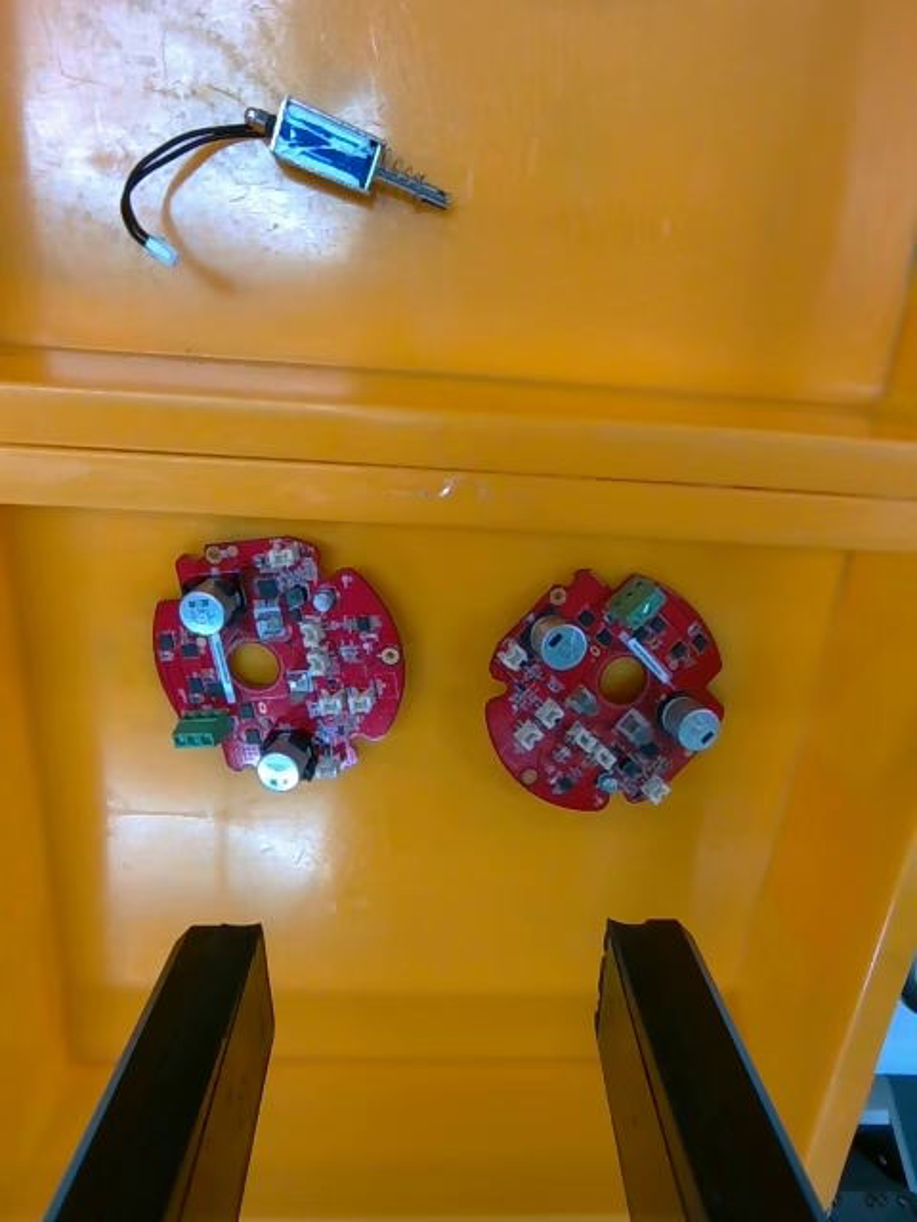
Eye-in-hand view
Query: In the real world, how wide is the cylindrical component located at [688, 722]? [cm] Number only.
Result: 1.5
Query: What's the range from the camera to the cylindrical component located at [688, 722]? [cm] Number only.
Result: 26.9
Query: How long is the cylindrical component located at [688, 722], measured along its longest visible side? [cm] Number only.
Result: 2.1
